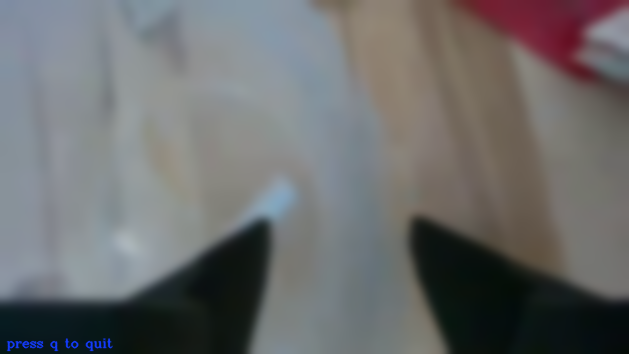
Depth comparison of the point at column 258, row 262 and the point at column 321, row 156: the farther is the point at column 321, row 156.
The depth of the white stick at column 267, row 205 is 134 mm.
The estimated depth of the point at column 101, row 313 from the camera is 34 mm.
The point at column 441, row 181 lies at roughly 117 mm from the camera.
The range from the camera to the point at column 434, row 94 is 121 mm.
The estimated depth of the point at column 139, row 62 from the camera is 161 mm.
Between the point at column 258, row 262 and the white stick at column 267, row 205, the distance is 47 mm.
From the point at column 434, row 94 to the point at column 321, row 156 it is 50 mm.
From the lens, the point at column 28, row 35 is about 183 mm away.
